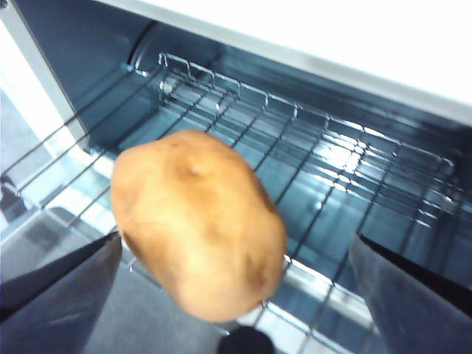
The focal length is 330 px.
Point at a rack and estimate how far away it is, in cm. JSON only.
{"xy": [384, 173], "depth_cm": 27.8}
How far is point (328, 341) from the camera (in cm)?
19.9
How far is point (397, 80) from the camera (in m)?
0.10
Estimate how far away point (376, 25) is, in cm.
9.2
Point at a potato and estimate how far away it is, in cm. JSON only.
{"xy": [197, 217], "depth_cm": 11.2}
